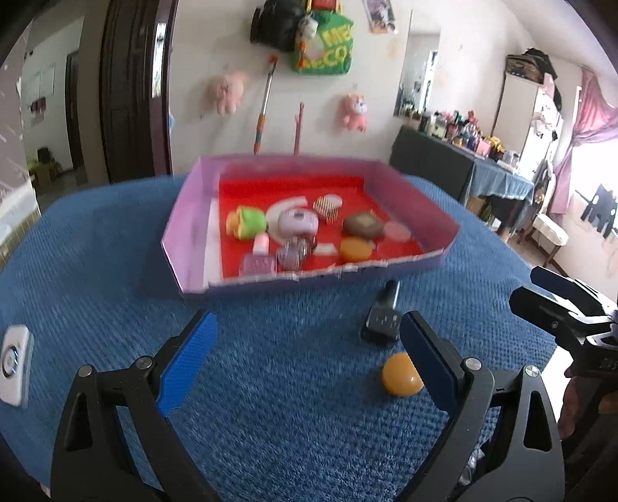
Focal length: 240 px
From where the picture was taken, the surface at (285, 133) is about 127.5 cm away.
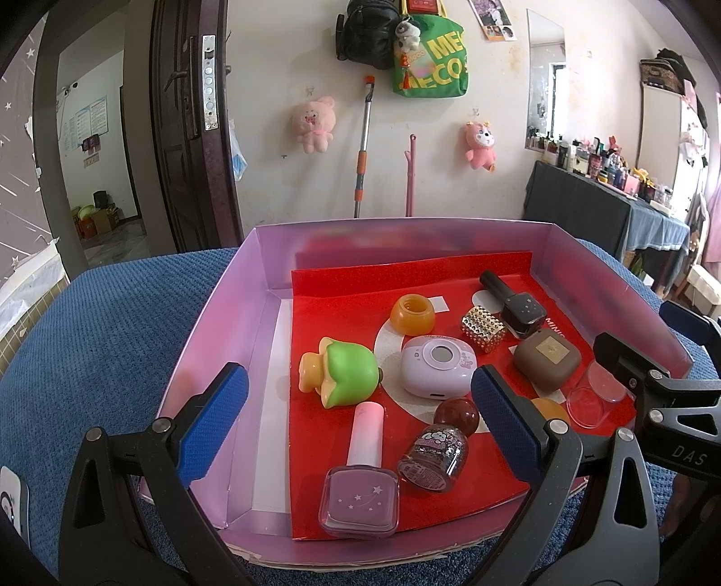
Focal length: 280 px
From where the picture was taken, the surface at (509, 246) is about 25.9 cm away.
